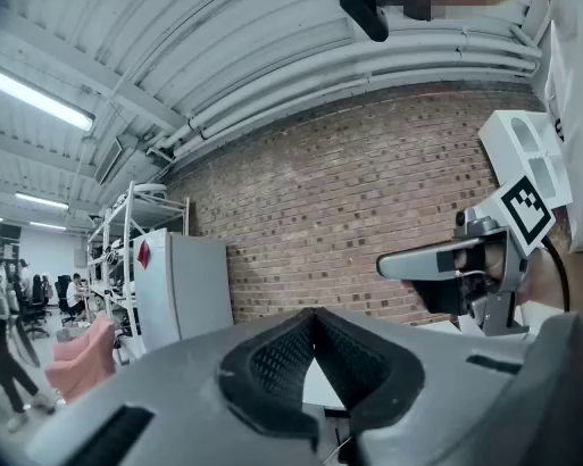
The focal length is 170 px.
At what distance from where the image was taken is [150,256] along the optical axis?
95.2 cm

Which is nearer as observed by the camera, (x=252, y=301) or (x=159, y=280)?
(x=159, y=280)

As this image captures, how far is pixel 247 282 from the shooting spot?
137.3 centimetres

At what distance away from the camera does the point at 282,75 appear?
940mm

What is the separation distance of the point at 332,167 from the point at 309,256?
0.662 m

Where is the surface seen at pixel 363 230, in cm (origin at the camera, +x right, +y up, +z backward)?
(46.4, 1.6, -105.3)

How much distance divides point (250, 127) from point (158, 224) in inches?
62.70

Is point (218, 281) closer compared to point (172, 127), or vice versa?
point (218, 281)

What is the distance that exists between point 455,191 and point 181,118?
2.596m

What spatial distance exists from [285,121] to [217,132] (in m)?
0.654

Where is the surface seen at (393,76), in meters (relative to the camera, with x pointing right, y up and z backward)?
(0.771, 1.226, -0.895)

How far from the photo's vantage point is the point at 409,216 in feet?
3.080

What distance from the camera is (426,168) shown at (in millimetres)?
904

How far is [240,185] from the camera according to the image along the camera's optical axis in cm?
149.3

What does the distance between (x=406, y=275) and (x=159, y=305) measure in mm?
1260

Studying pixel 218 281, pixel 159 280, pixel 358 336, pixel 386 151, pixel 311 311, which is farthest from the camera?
pixel 218 281

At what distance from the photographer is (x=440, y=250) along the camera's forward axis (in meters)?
0.130

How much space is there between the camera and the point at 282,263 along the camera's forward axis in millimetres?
1262

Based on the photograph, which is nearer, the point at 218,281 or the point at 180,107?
the point at 218,281

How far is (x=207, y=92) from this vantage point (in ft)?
4.359

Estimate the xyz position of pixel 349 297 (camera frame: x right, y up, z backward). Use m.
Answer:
(0.373, -0.427, -1.052)

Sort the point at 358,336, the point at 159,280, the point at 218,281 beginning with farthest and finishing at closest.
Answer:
1. the point at 218,281
2. the point at 159,280
3. the point at 358,336

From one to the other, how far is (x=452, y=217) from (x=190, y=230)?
2.287 metres
